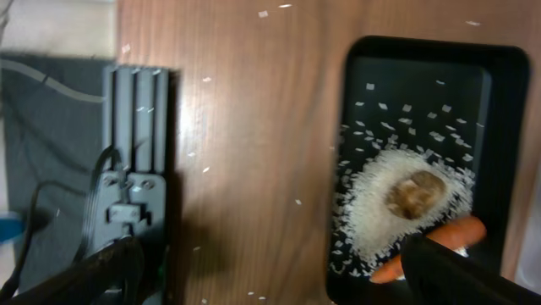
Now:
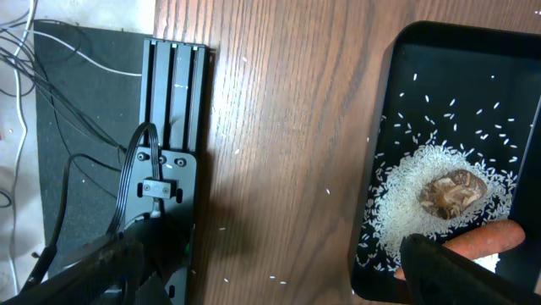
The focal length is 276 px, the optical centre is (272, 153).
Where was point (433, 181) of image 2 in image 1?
[397, 184]
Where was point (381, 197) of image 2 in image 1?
[350, 204]
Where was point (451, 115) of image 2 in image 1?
[409, 120]
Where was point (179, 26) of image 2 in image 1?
[140, 53]
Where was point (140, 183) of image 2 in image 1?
[108, 209]
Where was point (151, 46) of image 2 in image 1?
[112, 73]
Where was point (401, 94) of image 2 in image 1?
[358, 103]
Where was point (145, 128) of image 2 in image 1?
[110, 153]
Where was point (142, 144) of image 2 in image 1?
[108, 169]
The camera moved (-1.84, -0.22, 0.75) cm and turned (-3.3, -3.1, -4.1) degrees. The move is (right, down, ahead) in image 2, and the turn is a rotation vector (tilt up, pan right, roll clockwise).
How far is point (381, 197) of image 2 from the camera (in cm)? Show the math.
Match in image 1: (350, 204)
Lens distortion: small
Corrected for the turn = (350, 204) rotated by (3.3, 3.1, 4.1) degrees = (362, 194)
Parallax in x = 362 - 381 = -19 px
Pixels from centre = 362 - 272 = 90 px
Depth = (focal length * move right - pixels from centre * move ahead) / parallax = (276 * (-1.84) - 90 * 0.75) / (-19) = (-507.84 - 67.5) / (-19) = -575.34 / (-19) = 30.3 cm
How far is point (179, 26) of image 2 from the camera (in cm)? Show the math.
Match in image 1: (140, 53)
Lens distortion: small
Corrected for the turn = (140, 53) rotated by (3.3, 3.1, 4.1) degrees = (163, 28)
Parallax in x = 163 - 179 = -16 px
Pixels from centre = 163 - 272 = -109 px
Depth = (focal length * move right - pixels from centre * move ahead) / parallax = (276 * (-1.84) - (-109) * 0.75) / (-16) = (-507.84 - (-81.75)) / (-16) = -426.09 / (-16) = 26.6 cm
